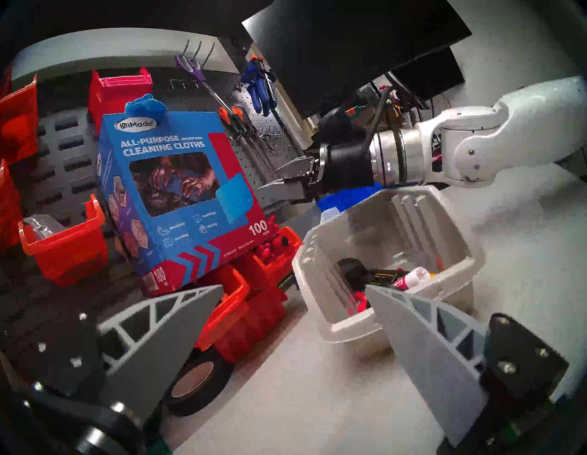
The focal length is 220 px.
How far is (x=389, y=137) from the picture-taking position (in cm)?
27.3

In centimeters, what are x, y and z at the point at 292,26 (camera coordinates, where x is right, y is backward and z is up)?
(0.0, -54.7, 57.3)

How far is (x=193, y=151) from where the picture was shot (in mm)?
310

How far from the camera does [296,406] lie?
0.202 metres

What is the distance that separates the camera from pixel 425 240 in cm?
23.4

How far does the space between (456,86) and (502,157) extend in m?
2.173

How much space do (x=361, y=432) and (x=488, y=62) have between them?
2.652 metres

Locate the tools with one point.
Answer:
(380, 279)

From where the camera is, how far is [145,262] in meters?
0.281

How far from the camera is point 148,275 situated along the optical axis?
0.288m

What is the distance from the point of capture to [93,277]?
32.5cm

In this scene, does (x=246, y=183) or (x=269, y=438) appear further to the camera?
(x=246, y=183)

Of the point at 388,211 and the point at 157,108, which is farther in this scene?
the point at 388,211

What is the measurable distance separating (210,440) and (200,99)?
29.49 inches

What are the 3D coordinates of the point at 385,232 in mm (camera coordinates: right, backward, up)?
(156, -368, -7)

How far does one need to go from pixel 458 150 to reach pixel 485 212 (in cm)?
19.7

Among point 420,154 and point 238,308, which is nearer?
point 420,154

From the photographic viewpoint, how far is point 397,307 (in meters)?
0.084
